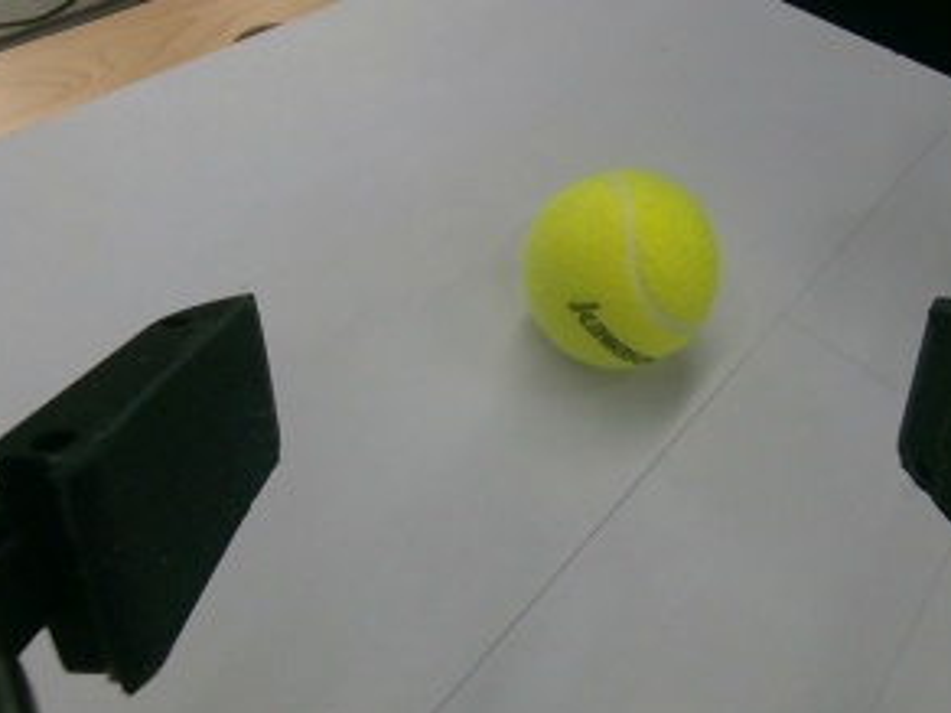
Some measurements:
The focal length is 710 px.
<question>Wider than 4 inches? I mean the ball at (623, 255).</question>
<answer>No</answer>
